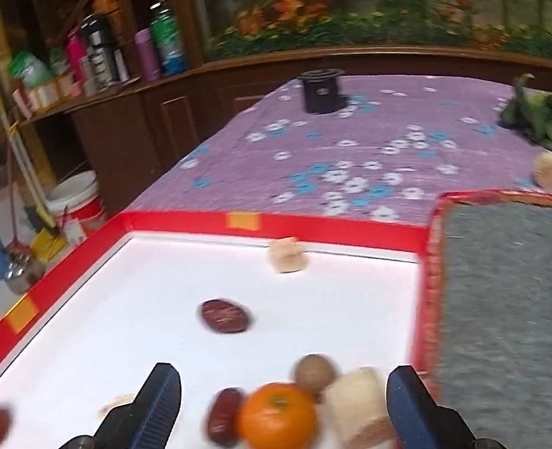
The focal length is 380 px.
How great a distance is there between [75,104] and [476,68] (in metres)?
1.629

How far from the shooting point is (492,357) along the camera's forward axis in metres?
0.169

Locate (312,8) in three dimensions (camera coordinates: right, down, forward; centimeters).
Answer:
(12.9, -81.3, 126.6)

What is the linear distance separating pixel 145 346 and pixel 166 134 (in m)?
1.449

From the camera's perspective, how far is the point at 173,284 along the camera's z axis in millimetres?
267

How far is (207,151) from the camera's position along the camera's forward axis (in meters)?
0.471

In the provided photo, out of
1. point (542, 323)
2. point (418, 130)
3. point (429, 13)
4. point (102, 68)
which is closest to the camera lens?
point (542, 323)

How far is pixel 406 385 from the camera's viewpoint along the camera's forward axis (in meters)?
0.093

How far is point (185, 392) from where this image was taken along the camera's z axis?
7.18 inches

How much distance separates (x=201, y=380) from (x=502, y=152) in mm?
402

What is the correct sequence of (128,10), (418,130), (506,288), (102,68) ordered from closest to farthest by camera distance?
(506,288), (418,130), (128,10), (102,68)

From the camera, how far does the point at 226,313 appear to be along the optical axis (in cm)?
21.0

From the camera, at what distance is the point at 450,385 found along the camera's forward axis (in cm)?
16.0

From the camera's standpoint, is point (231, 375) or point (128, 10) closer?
point (231, 375)

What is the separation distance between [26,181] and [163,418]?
89.88 inches

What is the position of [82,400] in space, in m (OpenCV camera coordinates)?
(-0.112, 0.097, 0.183)

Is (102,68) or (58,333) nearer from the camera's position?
(58,333)

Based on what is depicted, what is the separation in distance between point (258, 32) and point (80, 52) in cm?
95.6

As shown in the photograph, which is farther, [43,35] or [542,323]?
[43,35]

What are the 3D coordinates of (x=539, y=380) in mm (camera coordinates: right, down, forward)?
(135, 74, 150)

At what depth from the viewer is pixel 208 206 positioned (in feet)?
1.217

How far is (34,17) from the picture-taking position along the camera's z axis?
160.7 centimetres

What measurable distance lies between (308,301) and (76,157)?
2221mm
